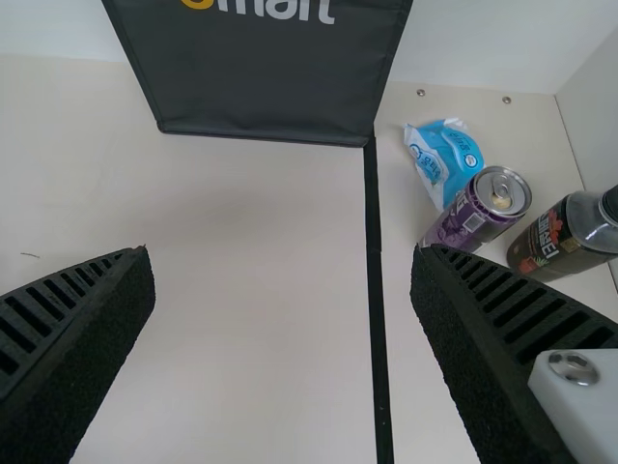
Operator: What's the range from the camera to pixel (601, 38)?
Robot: 518 millimetres
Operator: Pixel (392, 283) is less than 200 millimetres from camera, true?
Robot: No
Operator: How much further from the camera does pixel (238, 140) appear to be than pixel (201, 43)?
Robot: 130 millimetres
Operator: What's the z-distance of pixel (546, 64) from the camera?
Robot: 558 millimetres
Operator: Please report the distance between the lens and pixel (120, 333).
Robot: 92 millimetres
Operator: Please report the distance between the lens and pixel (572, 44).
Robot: 529 millimetres
